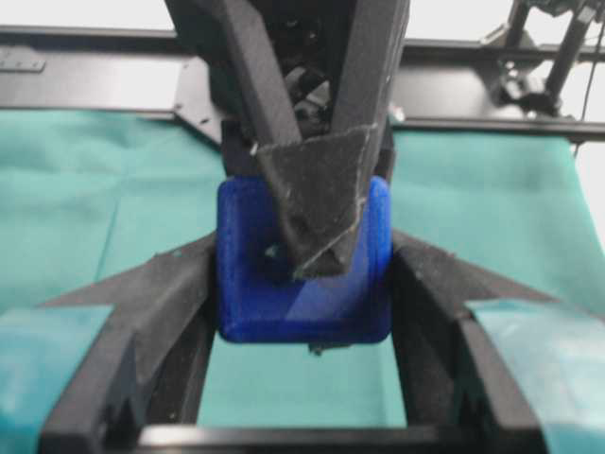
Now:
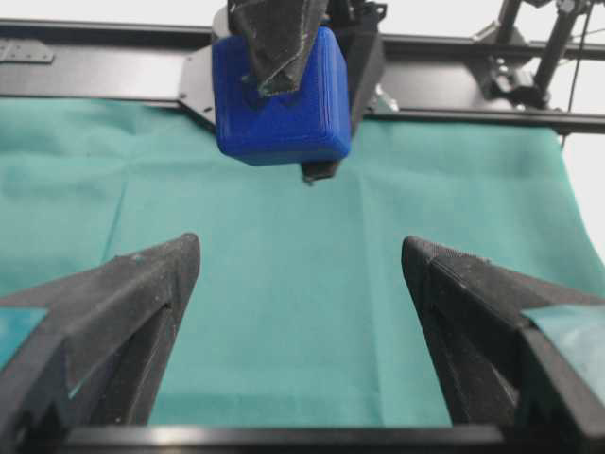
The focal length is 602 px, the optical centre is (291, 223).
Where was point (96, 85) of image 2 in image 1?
[89, 95]
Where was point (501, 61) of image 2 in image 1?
[510, 65]
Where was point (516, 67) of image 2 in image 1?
[527, 72]
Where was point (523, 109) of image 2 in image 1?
[534, 117]
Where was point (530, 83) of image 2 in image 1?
[542, 89]
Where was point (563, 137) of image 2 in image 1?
[577, 146]
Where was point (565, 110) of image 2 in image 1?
[579, 117]
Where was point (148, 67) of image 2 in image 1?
[143, 75]
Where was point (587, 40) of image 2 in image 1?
[603, 43]
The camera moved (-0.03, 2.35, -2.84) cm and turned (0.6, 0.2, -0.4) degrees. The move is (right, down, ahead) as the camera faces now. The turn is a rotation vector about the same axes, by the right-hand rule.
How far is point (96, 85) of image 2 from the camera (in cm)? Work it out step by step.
In image 1: (89, 95)
Lens distortion: small
Without the rotation = (89, 95) rotated by (-0.6, -0.2, 0.4) degrees = (88, 100)
Shift in y = 100 - 85 = 15 px
Pixels from centre = 100 - 223 = -123 px
Depth = (focal length · move down - pixels from centre · move ahead) / shift = (602 · 2.35 - (-123) · (-2.84)) / 15 = (1414.7 - 349.32) / 15 = 1065.38 / 15 = 71.0 cm
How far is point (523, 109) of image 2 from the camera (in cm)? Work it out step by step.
In image 1: (534, 117)
Lens distortion: small
Without the rotation = (534, 117) rotated by (-0.6, -0.2, 0.4) degrees = (532, 125)
Shift in y = 125 - 109 = 16 px
Pixels from centre = 125 - 223 = -98 px
Depth = (focal length · move down - pixels from centre · move ahead) / shift = (602 · 2.35 - (-98) · (-2.84)) / 16 = (1414.7 - 278.32) / 16 = 1136.38 / 16 = 71.0 cm
